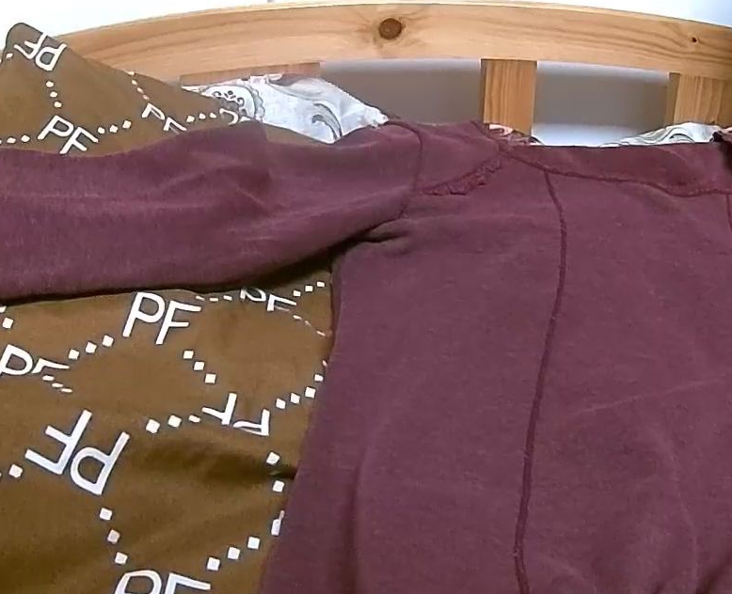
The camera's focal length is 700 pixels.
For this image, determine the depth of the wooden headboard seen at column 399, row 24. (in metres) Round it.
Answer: Around 0.58 m.
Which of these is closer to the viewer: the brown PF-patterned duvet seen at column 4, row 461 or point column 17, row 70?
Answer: The brown PF-patterned duvet seen at column 4, row 461.
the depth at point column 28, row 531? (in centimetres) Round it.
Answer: Around 23 cm.
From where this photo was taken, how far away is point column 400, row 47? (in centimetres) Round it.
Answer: Around 59 cm.
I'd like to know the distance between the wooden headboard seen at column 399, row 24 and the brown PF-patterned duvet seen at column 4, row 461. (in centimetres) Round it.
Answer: Around 48 cm.
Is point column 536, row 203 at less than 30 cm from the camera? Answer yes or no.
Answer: No.
